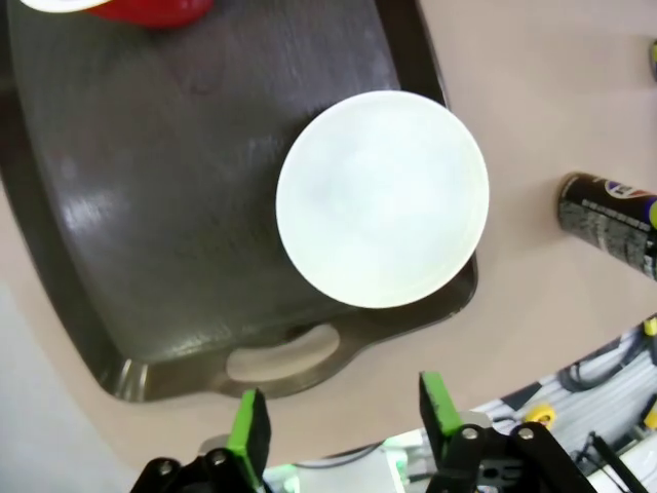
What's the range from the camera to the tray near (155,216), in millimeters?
222mm
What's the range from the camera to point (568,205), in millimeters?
258mm
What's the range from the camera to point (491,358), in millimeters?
336mm
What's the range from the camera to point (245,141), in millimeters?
215mm
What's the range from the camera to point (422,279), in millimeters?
212mm
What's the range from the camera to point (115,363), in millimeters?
256mm
